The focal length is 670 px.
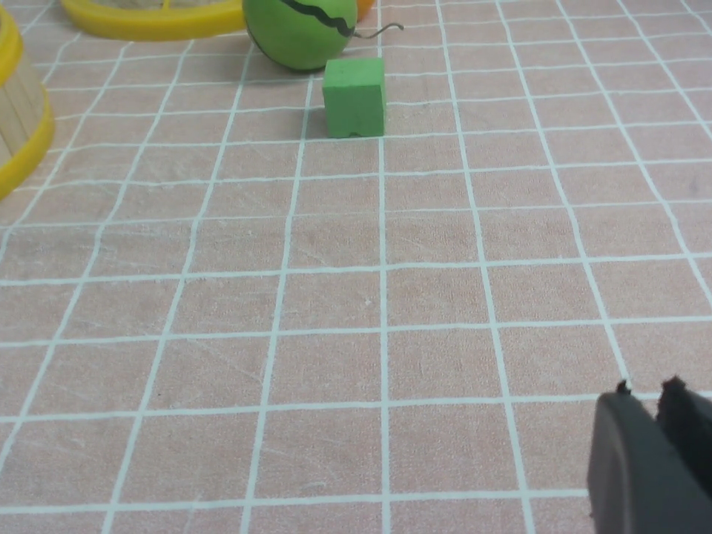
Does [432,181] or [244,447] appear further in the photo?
[432,181]

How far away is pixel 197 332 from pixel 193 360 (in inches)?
0.65

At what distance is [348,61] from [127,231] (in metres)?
0.165

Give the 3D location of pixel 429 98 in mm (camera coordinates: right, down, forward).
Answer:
(50, -114, 455)

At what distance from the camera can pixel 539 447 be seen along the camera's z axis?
0.253 m

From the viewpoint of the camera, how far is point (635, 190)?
36.7 centimetres

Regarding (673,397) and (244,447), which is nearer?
(673,397)

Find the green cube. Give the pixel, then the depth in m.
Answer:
[354, 97], 0.403 m

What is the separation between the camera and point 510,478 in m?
0.244

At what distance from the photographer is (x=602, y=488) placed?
0.090 meters

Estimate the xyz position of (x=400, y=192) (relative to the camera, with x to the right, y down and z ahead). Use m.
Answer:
(0.025, -0.042, 0.379)

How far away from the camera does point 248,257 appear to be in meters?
0.344

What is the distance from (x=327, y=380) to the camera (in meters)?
0.283

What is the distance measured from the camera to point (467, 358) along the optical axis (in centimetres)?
28.7

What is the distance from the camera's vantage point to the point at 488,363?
28.4 cm

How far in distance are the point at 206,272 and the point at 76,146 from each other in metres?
0.161

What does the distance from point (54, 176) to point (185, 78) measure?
13.2cm

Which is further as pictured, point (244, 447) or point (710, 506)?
point (244, 447)
